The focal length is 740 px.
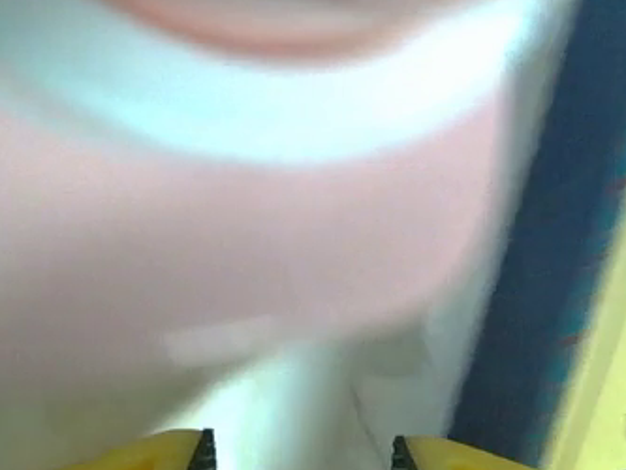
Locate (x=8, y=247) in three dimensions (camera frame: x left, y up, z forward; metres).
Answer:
(0.036, -0.001, 0.087)

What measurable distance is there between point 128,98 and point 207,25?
0.049ft

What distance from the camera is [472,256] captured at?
13.1 cm

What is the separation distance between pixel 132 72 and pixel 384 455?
0.244 ft

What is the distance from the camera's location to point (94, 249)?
0.305 ft

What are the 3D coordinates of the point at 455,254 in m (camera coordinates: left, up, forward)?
(-0.025, -0.003, 0.129)

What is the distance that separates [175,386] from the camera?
102 millimetres

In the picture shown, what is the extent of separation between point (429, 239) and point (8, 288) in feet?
0.220

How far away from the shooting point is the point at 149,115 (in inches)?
3.73

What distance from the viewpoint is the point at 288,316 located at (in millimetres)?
111

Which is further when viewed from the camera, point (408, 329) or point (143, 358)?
point (408, 329)

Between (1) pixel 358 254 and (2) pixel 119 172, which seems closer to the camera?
(2) pixel 119 172

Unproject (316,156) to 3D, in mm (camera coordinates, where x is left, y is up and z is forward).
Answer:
(-1, 12, 110)

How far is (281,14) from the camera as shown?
10.4 cm

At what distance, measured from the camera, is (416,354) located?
12.6 centimetres

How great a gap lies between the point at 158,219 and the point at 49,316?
18 millimetres

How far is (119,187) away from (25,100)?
16 millimetres

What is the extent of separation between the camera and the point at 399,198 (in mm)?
120

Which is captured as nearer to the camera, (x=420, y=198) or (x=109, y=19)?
(x=109, y=19)

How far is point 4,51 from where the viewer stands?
0.084m

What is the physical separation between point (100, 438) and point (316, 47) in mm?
62
